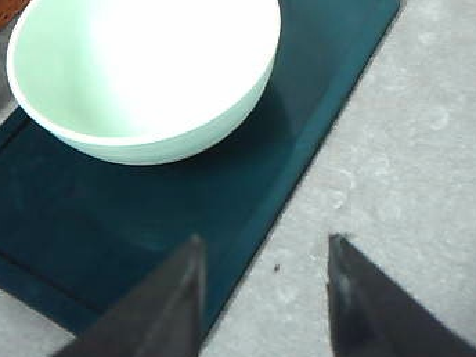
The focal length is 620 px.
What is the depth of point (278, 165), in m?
0.32
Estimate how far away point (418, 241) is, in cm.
29.6
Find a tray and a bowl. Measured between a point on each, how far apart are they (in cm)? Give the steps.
Tray: at (60, 226), depth: about 31.5 cm
Bowl: at (139, 54), depth: about 35.8 cm
Offset across the image: about 9.5 cm
Depth offset = 35.8 - 31.5 = 4.3 cm
Straight-line distance = sqrt(offset across the image^2 + depth offset^2) = sqrt(9.5^2 + 4.3^2) = 10.4 cm
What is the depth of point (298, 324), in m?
0.28
